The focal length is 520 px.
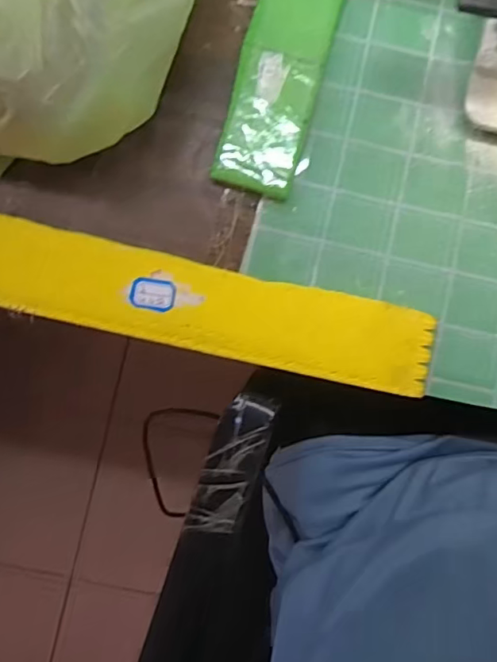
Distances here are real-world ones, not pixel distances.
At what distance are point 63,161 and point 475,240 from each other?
28.5 centimetres

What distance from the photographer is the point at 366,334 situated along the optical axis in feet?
1.12

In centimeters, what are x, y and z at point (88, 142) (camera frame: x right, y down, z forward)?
(-9.7, -11.9, 32.8)

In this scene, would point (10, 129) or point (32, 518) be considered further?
point (32, 518)

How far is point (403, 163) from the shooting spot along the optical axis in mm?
349

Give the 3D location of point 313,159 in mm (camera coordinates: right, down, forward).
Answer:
(47, -124, 354)

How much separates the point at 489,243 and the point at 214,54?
241 millimetres

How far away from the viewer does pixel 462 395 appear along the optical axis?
0.35 metres

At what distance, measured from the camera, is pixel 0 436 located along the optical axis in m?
1.43

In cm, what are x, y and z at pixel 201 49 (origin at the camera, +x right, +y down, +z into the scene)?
(-3.3, -20.4, 35.9)

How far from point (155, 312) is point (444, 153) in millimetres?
231

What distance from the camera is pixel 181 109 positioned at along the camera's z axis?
361mm

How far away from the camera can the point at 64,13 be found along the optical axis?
0.906 feet

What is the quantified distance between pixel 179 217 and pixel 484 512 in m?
0.31

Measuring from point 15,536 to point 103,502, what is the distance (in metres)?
0.55

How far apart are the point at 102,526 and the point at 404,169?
1.03 m

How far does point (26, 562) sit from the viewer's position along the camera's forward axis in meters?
1.62

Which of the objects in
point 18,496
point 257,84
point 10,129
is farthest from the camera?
point 18,496

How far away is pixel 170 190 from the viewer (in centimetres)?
37.1

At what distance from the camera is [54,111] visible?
0.30 metres

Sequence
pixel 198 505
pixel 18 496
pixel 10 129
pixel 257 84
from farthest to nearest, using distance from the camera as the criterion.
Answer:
pixel 18 496, pixel 198 505, pixel 257 84, pixel 10 129

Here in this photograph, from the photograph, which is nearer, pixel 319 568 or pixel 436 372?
pixel 436 372
